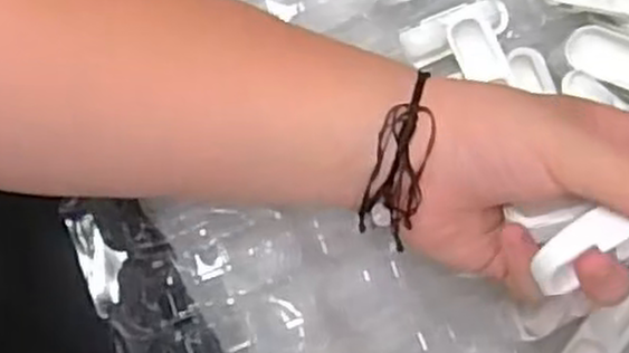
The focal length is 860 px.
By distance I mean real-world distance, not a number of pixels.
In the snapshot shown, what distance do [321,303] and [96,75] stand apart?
0.153 m

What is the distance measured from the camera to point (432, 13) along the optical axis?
1.352ft

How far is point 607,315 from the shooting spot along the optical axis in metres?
0.391

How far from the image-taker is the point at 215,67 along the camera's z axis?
1.020 feet

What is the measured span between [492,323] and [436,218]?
0.286 ft

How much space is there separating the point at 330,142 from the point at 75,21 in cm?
10.1

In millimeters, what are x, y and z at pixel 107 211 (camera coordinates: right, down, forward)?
(-91, 15, 386)

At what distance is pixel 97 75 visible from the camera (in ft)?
0.982

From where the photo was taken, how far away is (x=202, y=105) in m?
0.305

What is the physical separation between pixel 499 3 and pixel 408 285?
0.144 m

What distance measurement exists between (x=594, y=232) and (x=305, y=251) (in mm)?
135

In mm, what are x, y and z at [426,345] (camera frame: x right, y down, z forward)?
(51, 76, 398)

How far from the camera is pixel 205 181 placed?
33.3 centimetres

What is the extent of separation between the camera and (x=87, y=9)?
30.8cm

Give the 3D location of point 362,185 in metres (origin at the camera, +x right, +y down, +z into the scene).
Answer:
(0.019, 0.003, 0.335)

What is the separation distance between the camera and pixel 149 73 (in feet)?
0.997

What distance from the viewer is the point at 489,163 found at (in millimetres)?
318
